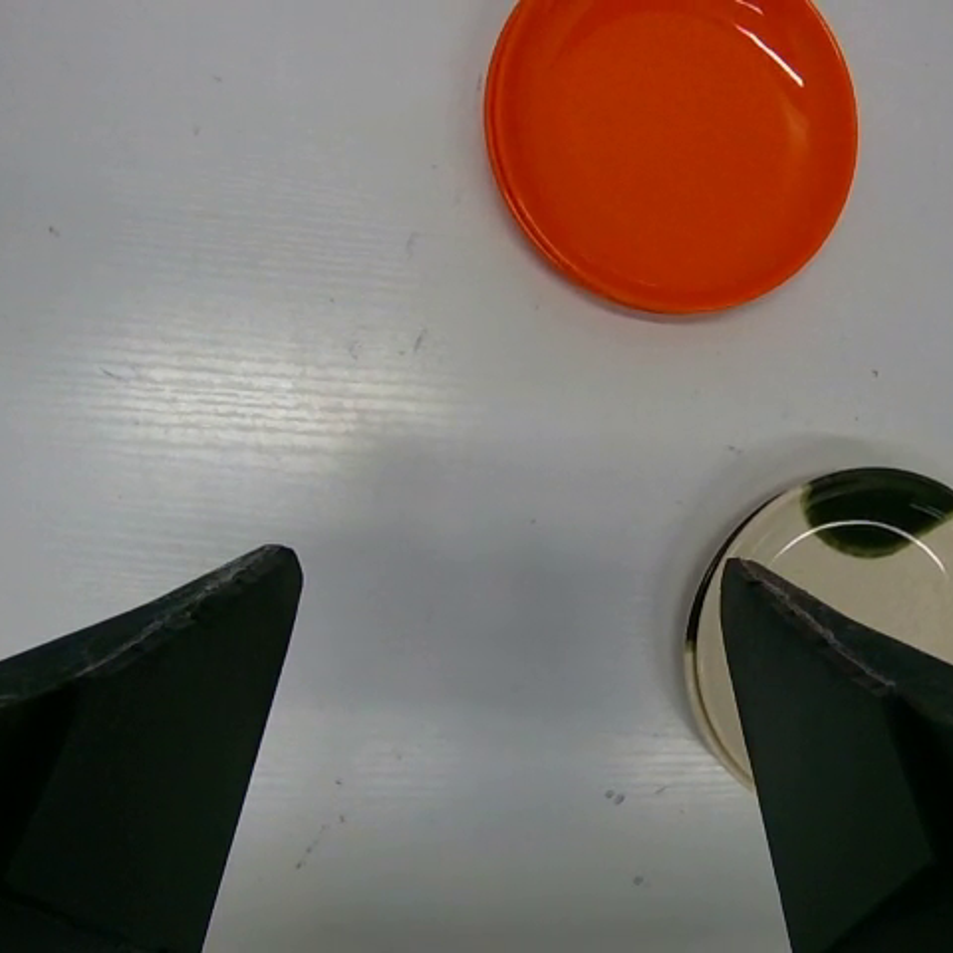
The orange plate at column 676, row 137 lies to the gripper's right.
